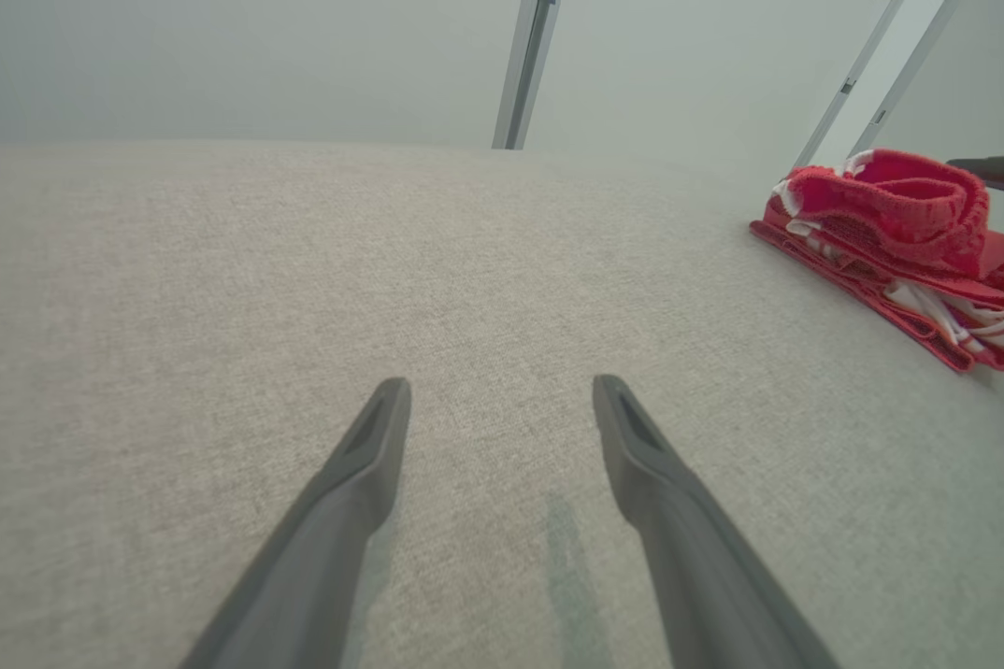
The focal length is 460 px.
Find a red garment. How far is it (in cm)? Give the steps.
Pixel: (894, 213)
Endpoints: (881, 314), (974, 176)
Apparent span = √((974 − 881)² + (314 − 176)²) = 166 px
Physical span ≈ 9.4 cm
Distance = focal length × physical span ÷ apparent span = 460 × 9.4 ÷ 166 = 26.0 cm
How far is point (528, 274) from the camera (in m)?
0.215
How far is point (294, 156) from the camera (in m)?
0.280
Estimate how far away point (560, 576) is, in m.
0.114
